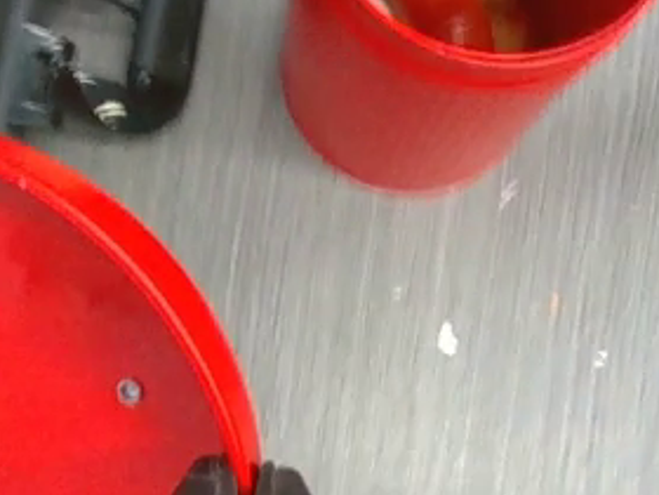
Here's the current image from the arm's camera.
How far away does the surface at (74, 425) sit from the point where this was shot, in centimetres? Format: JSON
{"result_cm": 15.6}
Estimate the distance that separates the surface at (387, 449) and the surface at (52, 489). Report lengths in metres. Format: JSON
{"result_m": 0.259}
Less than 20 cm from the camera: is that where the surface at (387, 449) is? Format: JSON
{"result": false}
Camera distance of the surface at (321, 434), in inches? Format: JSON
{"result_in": 15.9}
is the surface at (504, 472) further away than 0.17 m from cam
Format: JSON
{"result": true}
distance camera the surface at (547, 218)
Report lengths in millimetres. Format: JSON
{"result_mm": 428}
